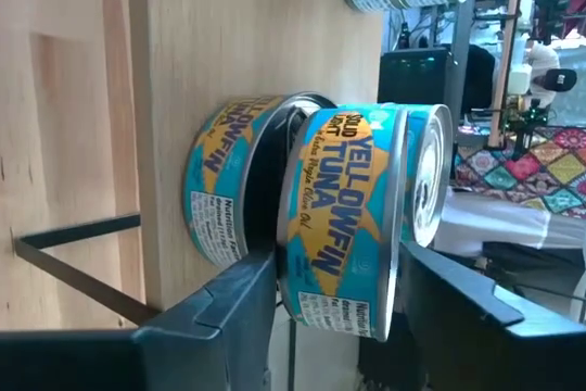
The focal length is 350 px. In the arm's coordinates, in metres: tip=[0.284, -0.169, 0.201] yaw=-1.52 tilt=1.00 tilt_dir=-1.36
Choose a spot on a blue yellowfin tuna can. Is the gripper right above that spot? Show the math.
Blue yellowfin tuna can: at (342, 194)
Where the gripper would land: (46, 182)
Offset right in the picture ≈ -0.005 m (measured in the arm's xy plane; from this camera angle, the point appears right of the landing spot)
Offset up in the picture ≈ 0.020 m (measured in the arm's xy plane; from this camera angle, the point appears below the landing spot)
Picture right, in the arm's axes = (cos(yaw), sin(yaw)) = (cos(-1.52), sin(-1.52)) = (0.051, -0.999)
Picture up, in the arm's axes = (-sin(yaw), cos(yaw)) = (0.999, 0.051)
Move = offset right × picture right + offset up × picture up = -0.005 × (0.051, -0.999) + 0.020 × (0.999, 0.051) = (0.020, 0.006) m
Target = tip + move = (0.284, -0.169) + (0.020, 0.006) = (0.304, -0.163) m
Length of the move = √(0.020² + 0.006²) = 0.021 m
Lined up (within 0.02 m)? 0.021 ≥ 0.02, so no
